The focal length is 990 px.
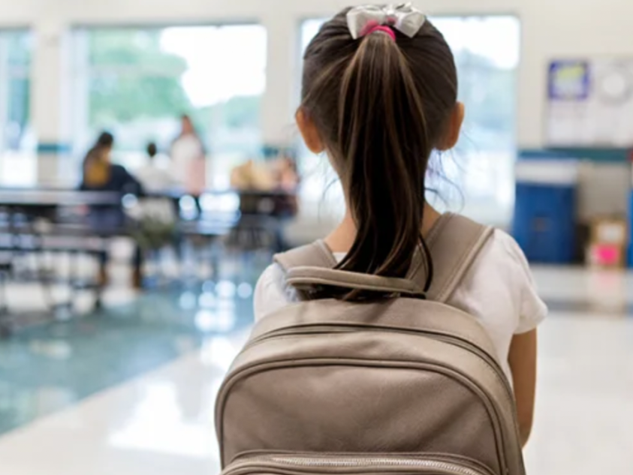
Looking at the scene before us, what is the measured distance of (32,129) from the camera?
39.7 ft

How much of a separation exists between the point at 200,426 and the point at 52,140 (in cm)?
936

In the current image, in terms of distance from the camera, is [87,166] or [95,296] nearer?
[95,296]

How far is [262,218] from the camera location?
28.3 ft

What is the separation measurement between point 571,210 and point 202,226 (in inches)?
157

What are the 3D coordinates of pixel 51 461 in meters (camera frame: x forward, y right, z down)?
(2.73, -0.73, 0.62)

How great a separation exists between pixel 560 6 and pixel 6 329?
24.4 feet

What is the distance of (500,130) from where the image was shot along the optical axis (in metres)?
10.9

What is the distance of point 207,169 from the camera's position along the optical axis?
1158 centimetres

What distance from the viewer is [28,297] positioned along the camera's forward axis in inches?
249

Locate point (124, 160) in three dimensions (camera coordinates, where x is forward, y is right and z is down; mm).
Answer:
(12169, -2359, -940)

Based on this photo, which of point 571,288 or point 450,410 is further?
point 571,288

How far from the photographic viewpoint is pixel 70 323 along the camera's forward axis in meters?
5.29

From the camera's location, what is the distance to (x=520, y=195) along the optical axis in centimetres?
983

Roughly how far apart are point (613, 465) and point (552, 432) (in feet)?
1.23

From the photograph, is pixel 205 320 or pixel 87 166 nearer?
pixel 205 320

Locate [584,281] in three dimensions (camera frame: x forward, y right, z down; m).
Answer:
(7.99, 2.16, 0.36)

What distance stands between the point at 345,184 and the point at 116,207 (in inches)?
253

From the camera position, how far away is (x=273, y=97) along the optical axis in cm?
1120

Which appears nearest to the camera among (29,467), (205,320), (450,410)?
(450,410)

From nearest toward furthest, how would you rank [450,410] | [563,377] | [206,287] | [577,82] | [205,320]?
1. [450,410]
2. [563,377]
3. [205,320]
4. [206,287]
5. [577,82]

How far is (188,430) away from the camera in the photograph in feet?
10.1

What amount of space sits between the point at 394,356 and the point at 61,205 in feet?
16.6
